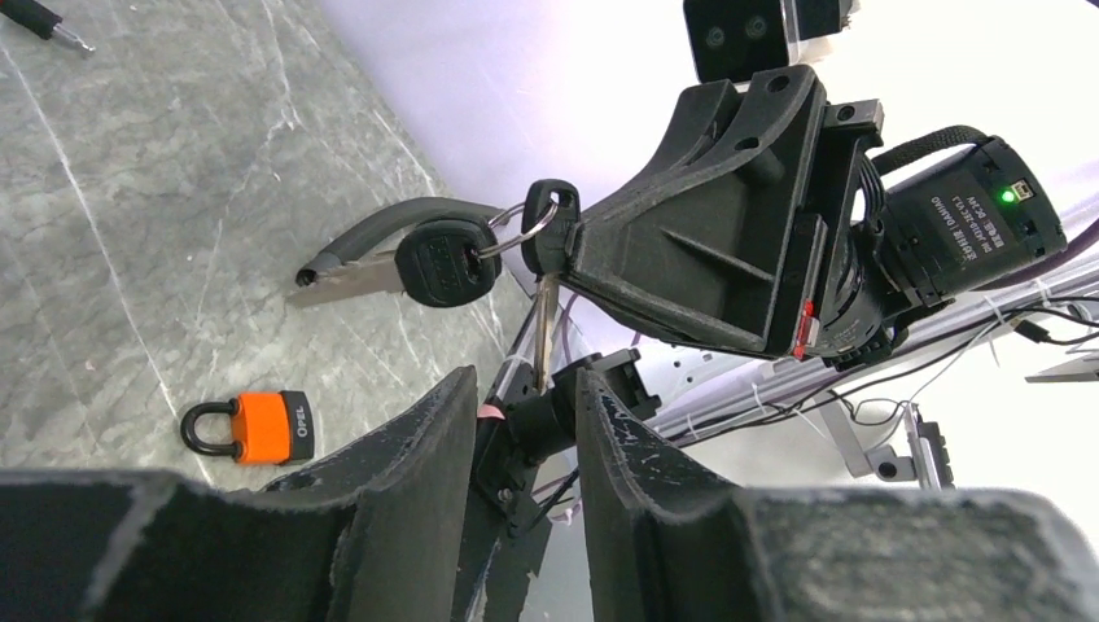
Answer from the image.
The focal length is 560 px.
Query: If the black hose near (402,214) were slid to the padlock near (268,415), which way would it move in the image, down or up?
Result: down
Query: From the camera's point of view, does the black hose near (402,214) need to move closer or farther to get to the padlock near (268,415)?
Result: closer
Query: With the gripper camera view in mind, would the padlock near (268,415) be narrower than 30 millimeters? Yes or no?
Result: No
